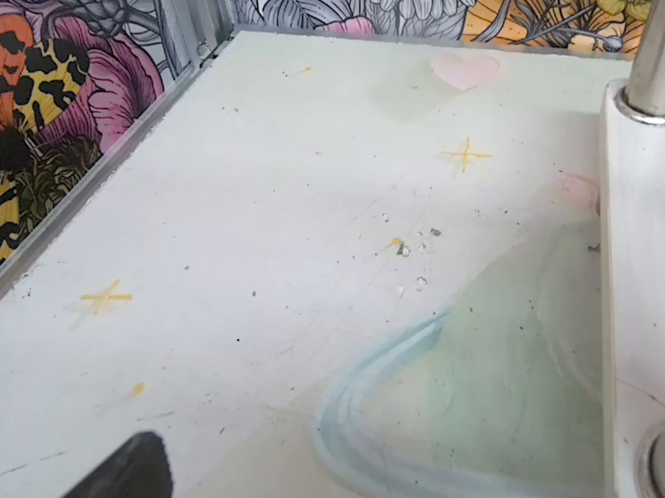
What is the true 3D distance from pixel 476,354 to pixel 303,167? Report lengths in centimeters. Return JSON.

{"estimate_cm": 15}

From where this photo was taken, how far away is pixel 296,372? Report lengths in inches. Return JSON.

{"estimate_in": 10}

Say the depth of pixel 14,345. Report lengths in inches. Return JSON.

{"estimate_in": 11}

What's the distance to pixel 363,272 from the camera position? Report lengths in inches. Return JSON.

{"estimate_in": 11}

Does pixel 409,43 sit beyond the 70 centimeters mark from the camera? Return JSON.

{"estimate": false}

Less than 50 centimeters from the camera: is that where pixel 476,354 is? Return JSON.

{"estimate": true}

